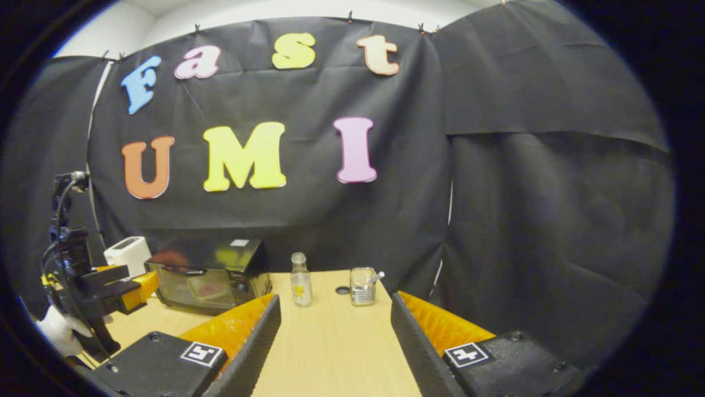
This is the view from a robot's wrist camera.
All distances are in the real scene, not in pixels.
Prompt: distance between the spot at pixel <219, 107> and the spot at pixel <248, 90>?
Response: 0.147 meters

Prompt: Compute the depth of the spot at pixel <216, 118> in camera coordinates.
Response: 0.746 meters

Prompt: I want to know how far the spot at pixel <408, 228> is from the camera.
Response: 0.914 meters

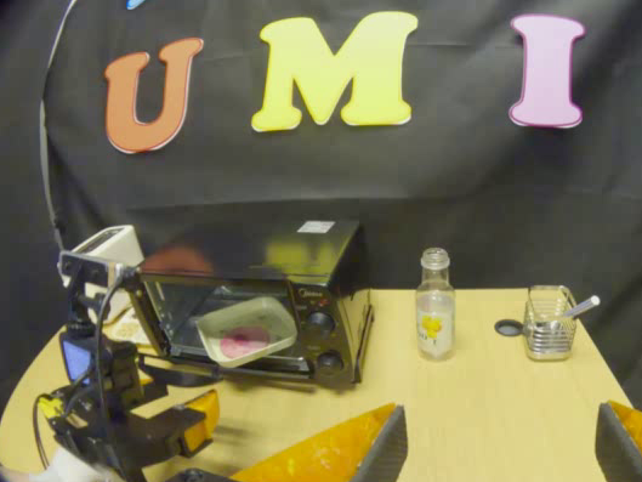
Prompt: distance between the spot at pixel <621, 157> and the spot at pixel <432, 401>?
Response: 0.663 meters

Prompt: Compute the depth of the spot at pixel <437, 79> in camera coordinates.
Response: 0.679 meters

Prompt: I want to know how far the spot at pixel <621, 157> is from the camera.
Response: 0.600 meters

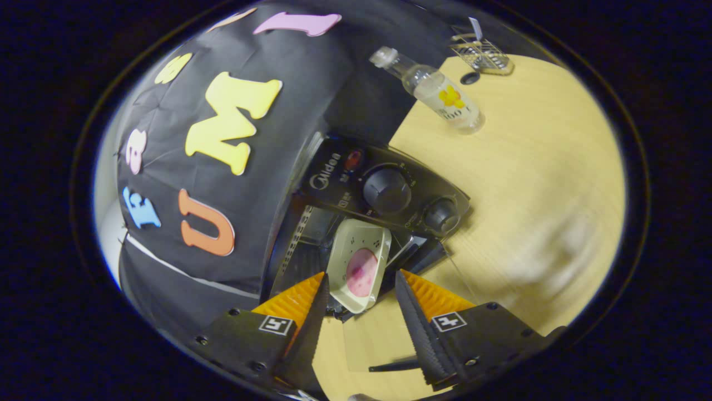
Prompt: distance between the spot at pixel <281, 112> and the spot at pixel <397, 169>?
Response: 0.465 meters

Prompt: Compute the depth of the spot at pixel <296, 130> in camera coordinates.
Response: 0.444 meters

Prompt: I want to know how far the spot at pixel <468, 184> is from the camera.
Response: 0.211 meters

